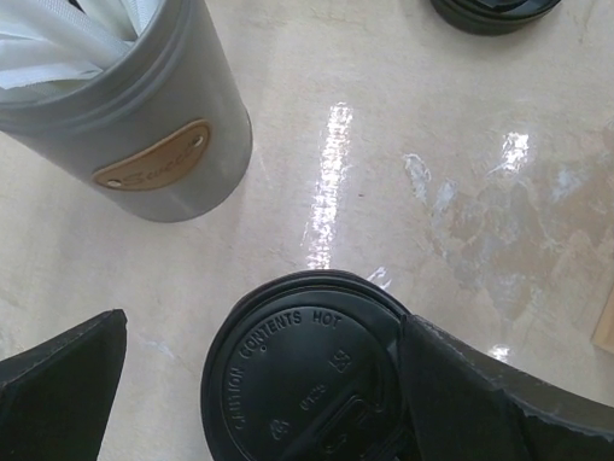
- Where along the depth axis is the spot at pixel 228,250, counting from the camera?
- It's about 11.4 inches away.
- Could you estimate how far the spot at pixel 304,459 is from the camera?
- I'd estimate 5.6 inches.
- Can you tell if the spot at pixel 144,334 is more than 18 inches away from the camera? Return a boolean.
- False
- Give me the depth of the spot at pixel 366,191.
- The spot at pixel 366,191 sits about 11.6 inches away.
